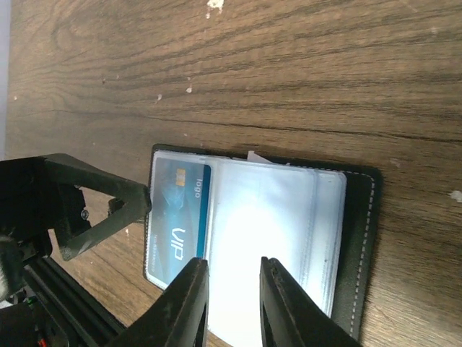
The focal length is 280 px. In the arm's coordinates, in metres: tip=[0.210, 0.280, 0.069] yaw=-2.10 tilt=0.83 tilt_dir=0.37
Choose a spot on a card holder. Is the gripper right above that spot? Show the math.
Card holder: at (363, 194)
Going straight down, the gripper lands at: (297, 252)
Gap right in the picture ≈ 0.027 m
Gap up in the picture ≈ 0.027 m
Picture right, in the arm's axes = (cos(yaw), sin(yaw)) = (cos(-2.10), sin(-2.10)) = (-0.505, -0.863)
Picture up, in the arm's axes = (-sin(yaw), cos(yaw)) = (0.863, -0.505)
Move = gap right × picture right + gap up × picture up = 0.027 × (-0.505, -0.863) + 0.027 × (0.863, -0.505) = (0.010, -0.037) m
New position = tip + move = (0.210, 0.280) + (0.010, -0.037) = (0.220, 0.243) m
Length of the move = √(0.010² + (-0.037)²) = 0.038 m
Lined up (within 0.02 m)? 0.038 ≥ 0.02, so no
